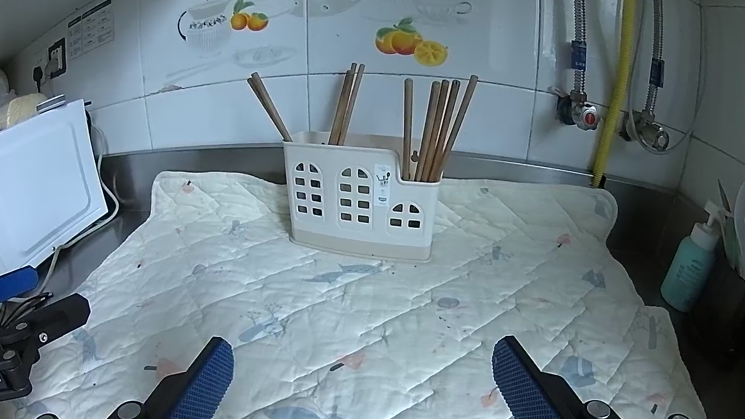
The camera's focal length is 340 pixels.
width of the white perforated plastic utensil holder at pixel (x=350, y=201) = 7.3 in
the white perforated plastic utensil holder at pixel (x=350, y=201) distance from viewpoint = 16.0 in
